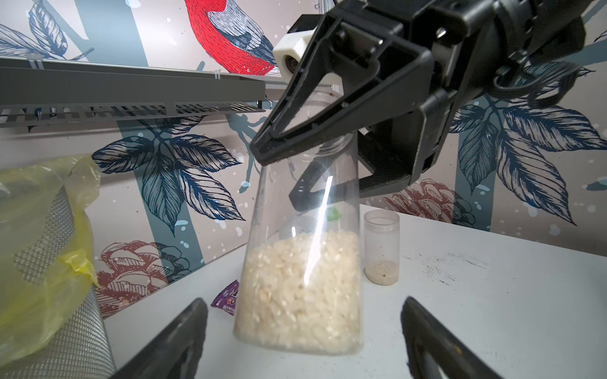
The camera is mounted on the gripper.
Question: If the gripper traveled in a straight line from the camera to each object, which trip would be shorter, the purple candy packet at x=224, y=302 or the jar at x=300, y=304?
Answer: the jar

Question: Judging by the camera image, is 'the gripper is not to the left of the purple candy packet at x=224, y=302' false or true?
Answer: true

